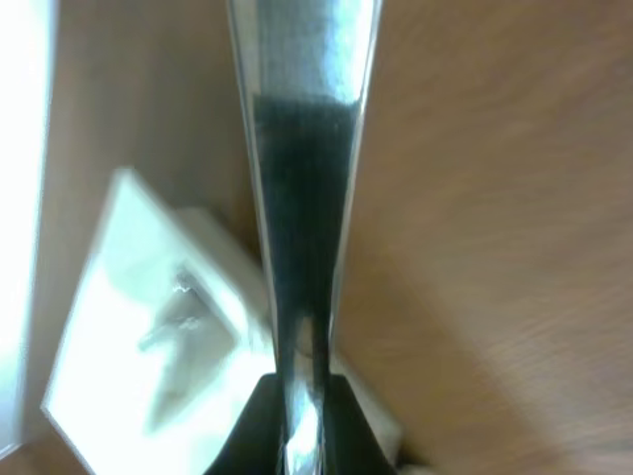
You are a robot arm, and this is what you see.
Pixel (302, 222) sits 6.5 cm from the camera.
From the lens, pixel (392, 118) is about 18.9 cm away.
From where the picture was taken, pixel (632, 284) is about 16.2 cm away.
The depth of pixel (599, 111) is 14.7 cm.
The vector from pixel (392, 118) to pixel (511, 217) has a length of 6.5 cm.
Of the pair pixel (256, 321) and pixel (71, 132), the one farther out is pixel (71, 132).
The estimated distance from pixel (71, 132) to pixel (302, 222) is 35.2 cm.
